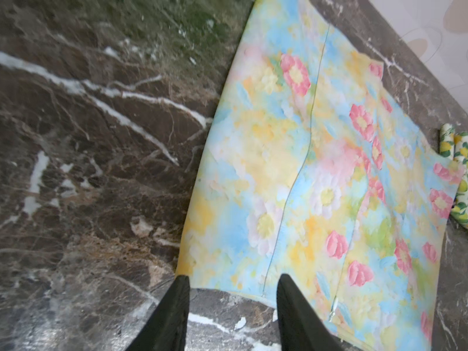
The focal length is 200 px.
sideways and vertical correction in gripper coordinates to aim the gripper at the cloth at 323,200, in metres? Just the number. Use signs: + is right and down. 0.110, 0.041
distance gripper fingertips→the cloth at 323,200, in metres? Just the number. 0.177
